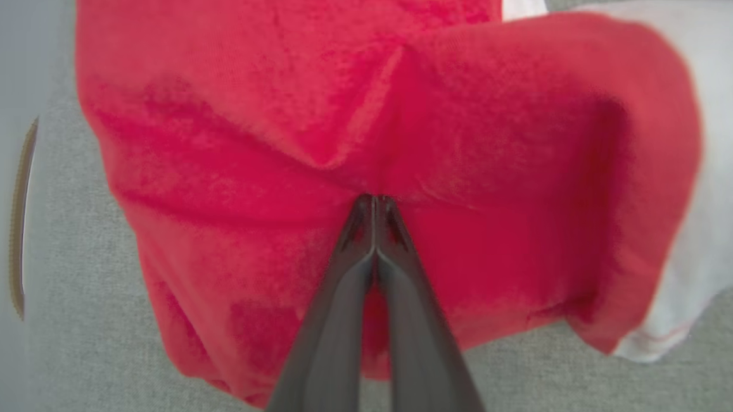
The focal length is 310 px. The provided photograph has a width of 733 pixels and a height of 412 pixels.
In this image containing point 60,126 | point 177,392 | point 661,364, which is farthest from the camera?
point 60,126

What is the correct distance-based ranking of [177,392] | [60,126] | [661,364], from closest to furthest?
[661,364]
[177,392]
[60,126]

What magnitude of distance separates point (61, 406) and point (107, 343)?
0.151 ft

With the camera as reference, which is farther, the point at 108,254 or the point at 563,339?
the point at 108,254

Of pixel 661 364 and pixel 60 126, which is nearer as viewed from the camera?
pixel 661 364

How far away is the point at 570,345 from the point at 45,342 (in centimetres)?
22.8

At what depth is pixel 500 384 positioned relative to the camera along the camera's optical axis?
0.353 feet

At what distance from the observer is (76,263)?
0.454 feet

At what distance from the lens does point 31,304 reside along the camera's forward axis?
14.7 centimetres

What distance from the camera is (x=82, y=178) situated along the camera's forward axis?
14.0 centimetres

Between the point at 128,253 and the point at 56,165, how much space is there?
0.222ft

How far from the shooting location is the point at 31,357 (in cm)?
14.6

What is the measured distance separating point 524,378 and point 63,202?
212 millimetres

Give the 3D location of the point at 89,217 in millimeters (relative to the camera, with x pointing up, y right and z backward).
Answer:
(-5, -128, -138)

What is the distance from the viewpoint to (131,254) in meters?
0.132

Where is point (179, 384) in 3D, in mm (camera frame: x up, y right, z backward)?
(-73, -76, -126)

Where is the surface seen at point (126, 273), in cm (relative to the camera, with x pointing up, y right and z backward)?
(-2.9, -10.4, -13.2)

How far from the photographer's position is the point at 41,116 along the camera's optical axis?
6.08 inches

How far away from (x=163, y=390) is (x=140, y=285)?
4.4 cm

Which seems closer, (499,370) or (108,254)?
(499,370)

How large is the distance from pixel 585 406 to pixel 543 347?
0.97 inches

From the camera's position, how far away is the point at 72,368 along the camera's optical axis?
5.41 inches

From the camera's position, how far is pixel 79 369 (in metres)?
0.136
